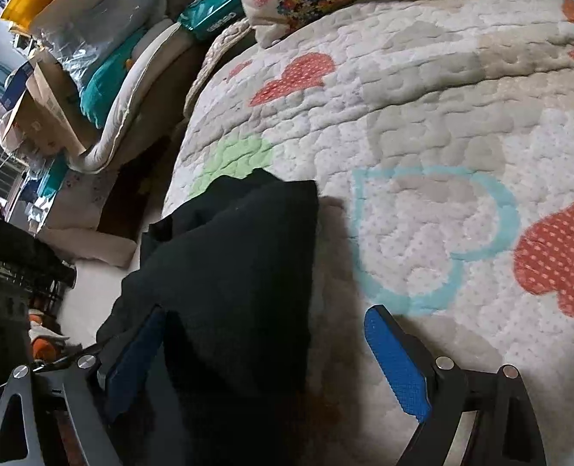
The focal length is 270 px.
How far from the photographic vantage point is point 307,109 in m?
0.194

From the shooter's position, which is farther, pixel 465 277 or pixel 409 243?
pixel 409 243

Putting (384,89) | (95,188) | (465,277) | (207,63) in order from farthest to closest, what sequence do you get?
(95,188)
(207,63)
(384,89)
(465,277)

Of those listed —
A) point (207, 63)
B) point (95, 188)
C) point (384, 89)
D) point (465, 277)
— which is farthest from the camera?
point (95, 188)

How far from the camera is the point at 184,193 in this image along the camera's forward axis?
258 millimetres

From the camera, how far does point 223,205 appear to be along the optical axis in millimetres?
170

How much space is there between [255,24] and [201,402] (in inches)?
15.52

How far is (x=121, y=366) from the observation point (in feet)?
0.220

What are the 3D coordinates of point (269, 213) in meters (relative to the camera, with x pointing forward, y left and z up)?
(0.139, 0.009, 0.010)

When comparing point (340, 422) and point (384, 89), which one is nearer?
point (340, 422)

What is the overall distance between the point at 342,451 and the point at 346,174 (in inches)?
6.41

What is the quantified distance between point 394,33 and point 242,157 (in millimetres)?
184

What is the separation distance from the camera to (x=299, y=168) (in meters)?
0.183

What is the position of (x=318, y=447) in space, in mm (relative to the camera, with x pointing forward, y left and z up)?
(109, -20, -116)

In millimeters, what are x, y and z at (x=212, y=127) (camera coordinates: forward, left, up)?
(271, 81, 118)

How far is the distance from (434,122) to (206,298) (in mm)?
164

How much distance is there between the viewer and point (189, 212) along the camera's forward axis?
182mm

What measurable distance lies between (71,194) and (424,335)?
1198 millimetres

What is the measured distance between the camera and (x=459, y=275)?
108 millimetres

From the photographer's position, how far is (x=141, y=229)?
1.052 meters

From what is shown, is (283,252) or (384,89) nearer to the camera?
(283,252)

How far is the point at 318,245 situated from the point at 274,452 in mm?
117

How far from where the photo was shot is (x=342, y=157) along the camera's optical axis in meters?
0.168
